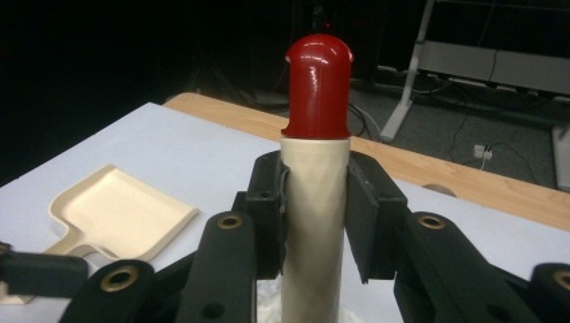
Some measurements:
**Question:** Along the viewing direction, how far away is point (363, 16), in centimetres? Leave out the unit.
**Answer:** 159

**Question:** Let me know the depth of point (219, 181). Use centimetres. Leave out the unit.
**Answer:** 41

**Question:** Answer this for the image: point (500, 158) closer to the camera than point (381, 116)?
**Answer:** yep

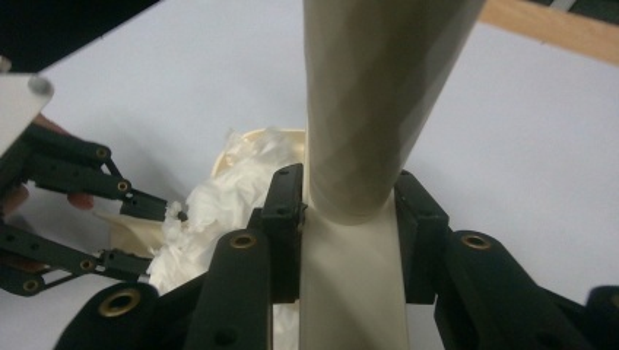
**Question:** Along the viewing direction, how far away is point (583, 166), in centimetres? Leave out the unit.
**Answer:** 23

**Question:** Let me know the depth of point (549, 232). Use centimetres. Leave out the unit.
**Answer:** 21

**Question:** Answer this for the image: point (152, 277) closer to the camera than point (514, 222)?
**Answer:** yep

